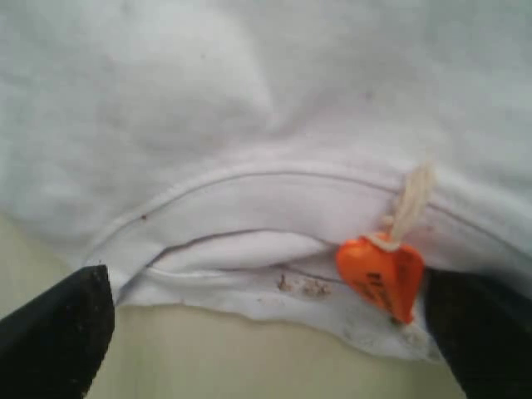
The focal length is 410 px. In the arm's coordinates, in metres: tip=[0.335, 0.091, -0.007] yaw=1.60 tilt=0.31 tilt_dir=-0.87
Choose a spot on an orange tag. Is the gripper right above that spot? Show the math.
Orange tag: at (386, 278)
Where the gripper would land: (273, 278)
Error right in the picture ≈ 0.030 m
Error up in the picture ≈ 0.018 m
Picture right, in the arm's axes = (cos(yaw), sin(yaw)) = (cos(1.60), sin(1.60)) = (-0.029, 1.000)
Picture up, in the arm's axes = (-sin(yaw), cos(yaw)) = (-1.000, -0.029)
Move = error right × picture right + error up × picture up = 0.030 × (-0.029, 1.000) + 0.018 × (-1.000, -0.029) = (-0.019, 0.029) m
Target = tip + move = (0.335, 0.091) + (-0.019, 0.029) = (0.316, 0.120) m
Distance to move = √((-0.019)² + 0.029²) = 0.035 m
Lined up (within 0.02 m)? 0.035 ≥ 0.02, so no
